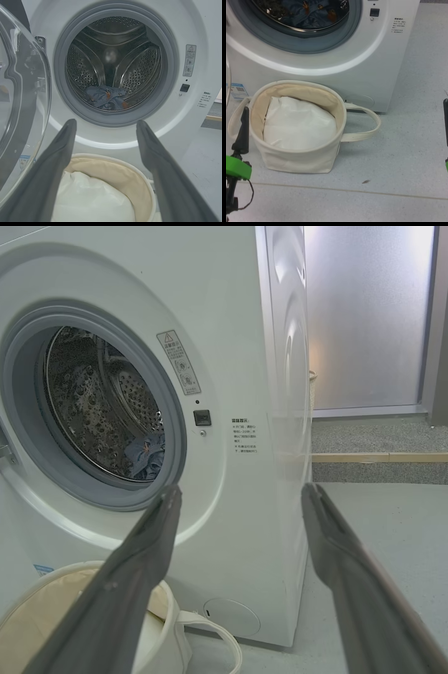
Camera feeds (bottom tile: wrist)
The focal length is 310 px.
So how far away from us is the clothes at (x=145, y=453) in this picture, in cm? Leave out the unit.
65.7

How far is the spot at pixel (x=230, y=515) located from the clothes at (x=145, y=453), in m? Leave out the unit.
0.277

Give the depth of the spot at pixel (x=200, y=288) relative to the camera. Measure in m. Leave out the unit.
0.338

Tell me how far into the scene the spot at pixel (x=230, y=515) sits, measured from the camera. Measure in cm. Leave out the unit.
46.1

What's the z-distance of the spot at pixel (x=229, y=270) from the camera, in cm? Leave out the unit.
32.0

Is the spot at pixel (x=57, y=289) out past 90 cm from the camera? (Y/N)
N.

